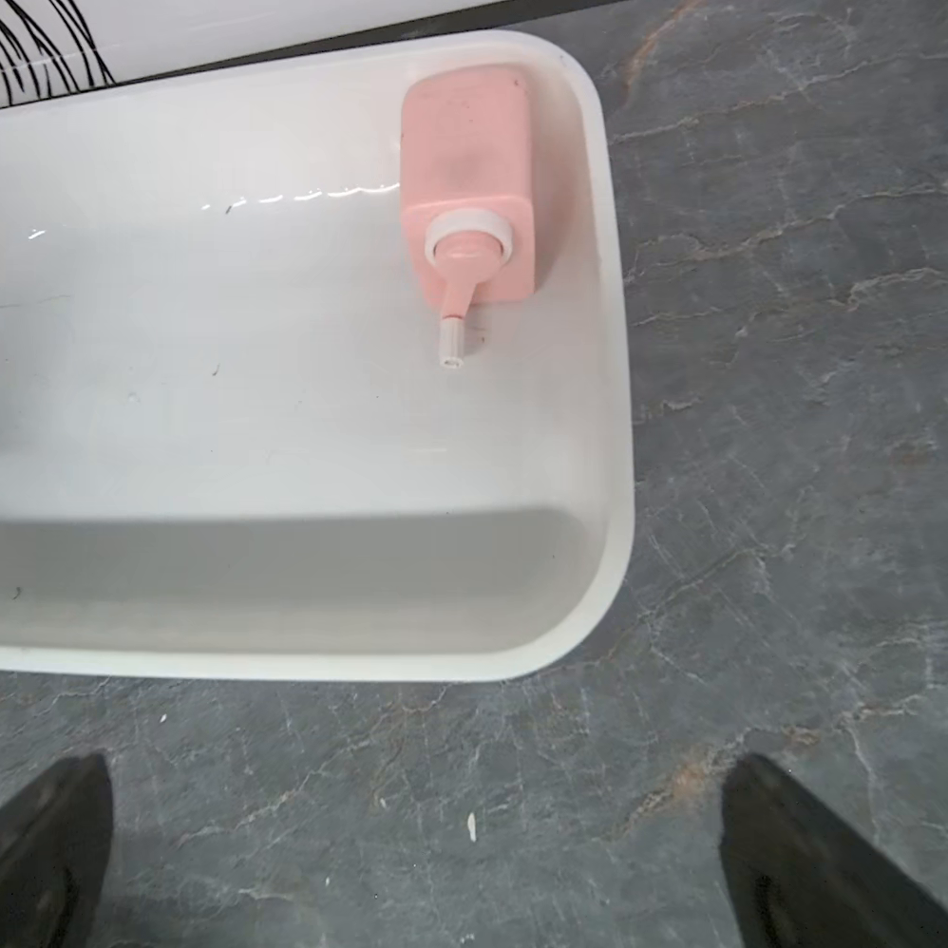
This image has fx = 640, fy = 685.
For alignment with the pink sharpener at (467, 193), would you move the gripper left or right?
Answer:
right
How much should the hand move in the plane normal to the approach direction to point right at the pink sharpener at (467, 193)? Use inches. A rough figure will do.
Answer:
1 to the right, then 2 up
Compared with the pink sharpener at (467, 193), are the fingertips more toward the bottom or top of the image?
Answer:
bottom
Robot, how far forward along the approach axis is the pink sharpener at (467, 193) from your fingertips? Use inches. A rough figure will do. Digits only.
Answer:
8
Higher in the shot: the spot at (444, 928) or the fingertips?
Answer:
the fingertips
